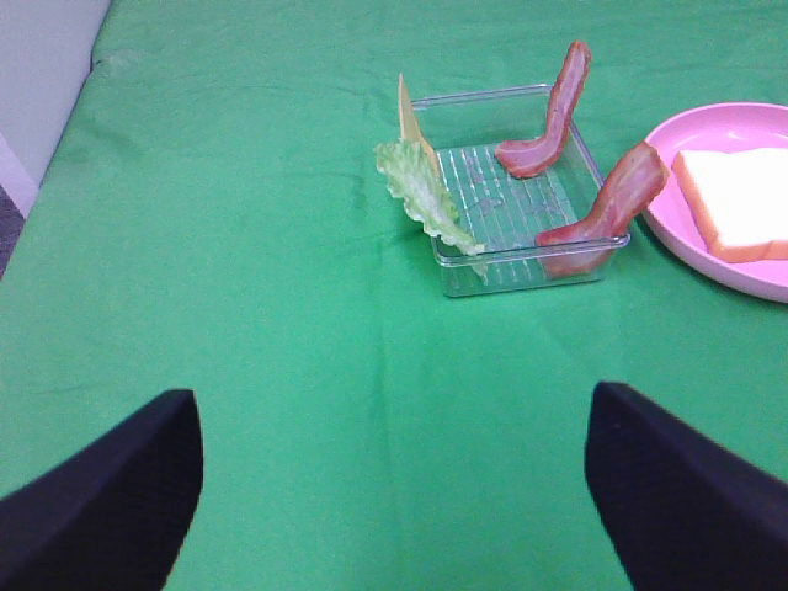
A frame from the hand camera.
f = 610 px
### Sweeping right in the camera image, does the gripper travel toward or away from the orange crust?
toward

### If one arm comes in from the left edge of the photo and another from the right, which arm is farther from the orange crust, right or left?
left

